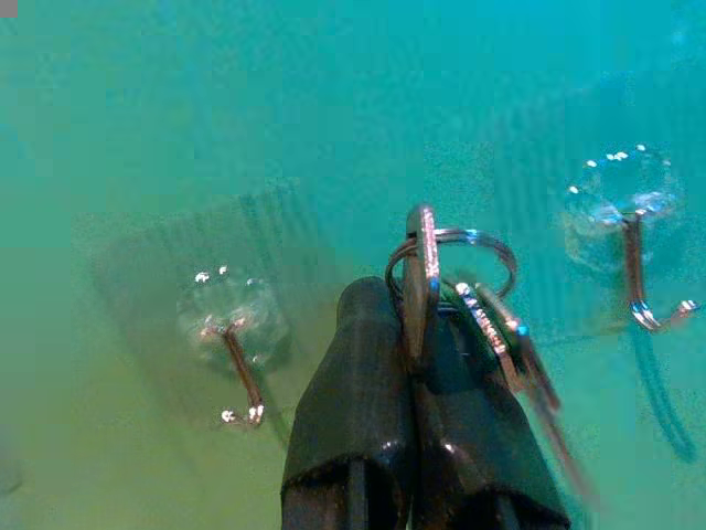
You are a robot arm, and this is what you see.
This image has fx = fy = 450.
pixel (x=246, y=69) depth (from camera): 4.3 inches
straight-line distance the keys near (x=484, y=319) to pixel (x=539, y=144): 2.0 inches
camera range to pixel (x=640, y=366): 4.7 inches
